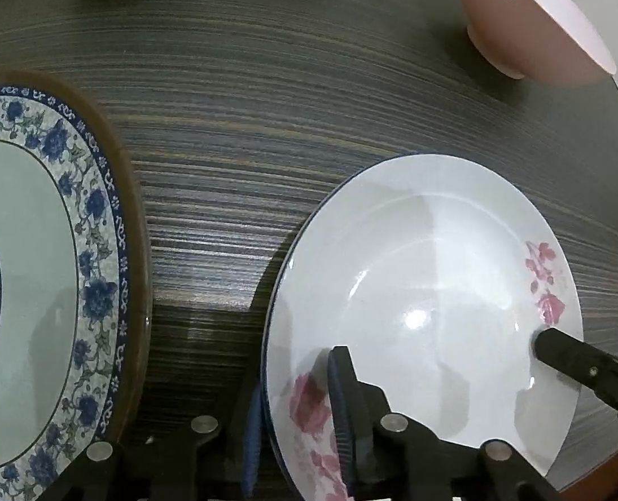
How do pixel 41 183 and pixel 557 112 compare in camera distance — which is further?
pixel 557 112

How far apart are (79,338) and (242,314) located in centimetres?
5.7

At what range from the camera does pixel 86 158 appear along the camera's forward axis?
0.101 meters

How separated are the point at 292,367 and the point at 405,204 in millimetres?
76

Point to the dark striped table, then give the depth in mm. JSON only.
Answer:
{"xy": [299, 83], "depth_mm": 151}

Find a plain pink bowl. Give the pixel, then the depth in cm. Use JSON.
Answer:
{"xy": [525, 9], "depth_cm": 13.9}

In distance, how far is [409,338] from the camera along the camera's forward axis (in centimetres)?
13.2

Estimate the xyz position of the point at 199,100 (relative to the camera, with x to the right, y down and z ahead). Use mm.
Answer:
(-46, -64, 134)

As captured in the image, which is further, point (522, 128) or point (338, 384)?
point (522, 128)

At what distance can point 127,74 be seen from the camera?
5.01 inches

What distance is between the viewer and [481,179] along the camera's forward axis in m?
0.144

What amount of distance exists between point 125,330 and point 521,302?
176 millimetres

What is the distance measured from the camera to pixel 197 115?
131mm

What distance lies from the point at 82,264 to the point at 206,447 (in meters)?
0.073

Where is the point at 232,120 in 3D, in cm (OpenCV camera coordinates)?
(-3.1, -5.4, 13.5)

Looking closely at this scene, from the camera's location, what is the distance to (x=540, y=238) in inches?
6.04

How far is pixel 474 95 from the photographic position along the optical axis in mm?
191

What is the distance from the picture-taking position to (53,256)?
0.097m

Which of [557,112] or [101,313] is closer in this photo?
[101,313]
